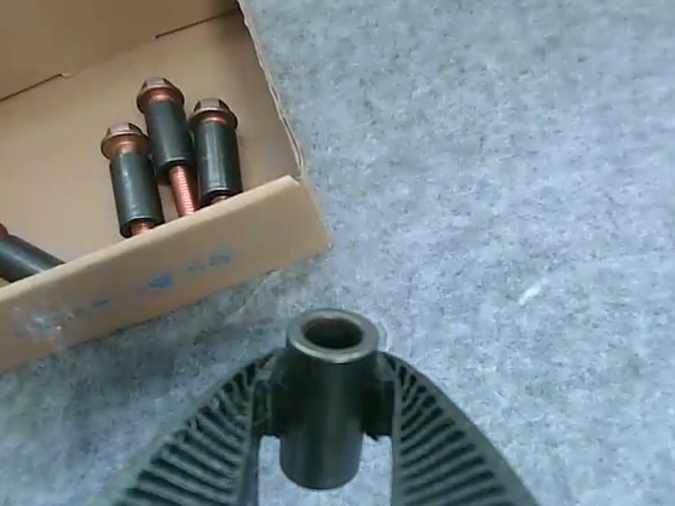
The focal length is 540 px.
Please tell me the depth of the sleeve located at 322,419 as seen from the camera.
The depth is 0.111 m.
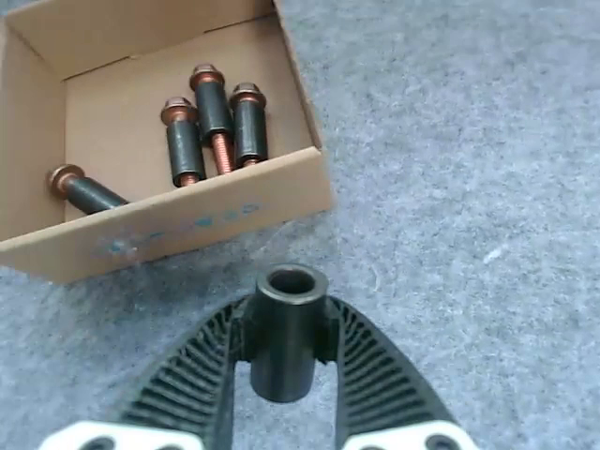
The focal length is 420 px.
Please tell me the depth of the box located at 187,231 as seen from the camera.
The depth is 0.201 m.
